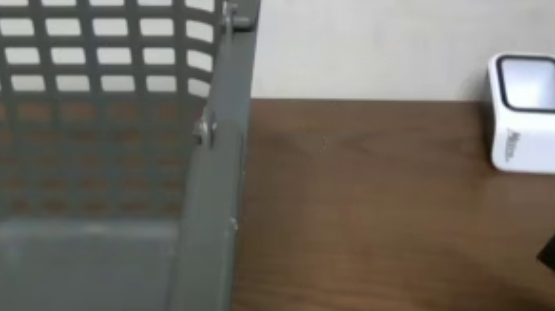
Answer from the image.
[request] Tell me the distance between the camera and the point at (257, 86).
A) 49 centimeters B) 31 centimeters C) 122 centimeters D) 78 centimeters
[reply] D
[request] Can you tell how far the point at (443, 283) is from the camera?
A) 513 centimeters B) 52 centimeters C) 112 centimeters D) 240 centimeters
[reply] B
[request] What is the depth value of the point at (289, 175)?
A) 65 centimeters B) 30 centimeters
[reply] A
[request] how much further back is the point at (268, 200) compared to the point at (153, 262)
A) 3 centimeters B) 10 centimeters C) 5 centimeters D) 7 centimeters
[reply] B
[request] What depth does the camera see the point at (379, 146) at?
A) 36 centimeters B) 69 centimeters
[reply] B
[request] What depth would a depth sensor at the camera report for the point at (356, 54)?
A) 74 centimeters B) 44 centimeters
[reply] A
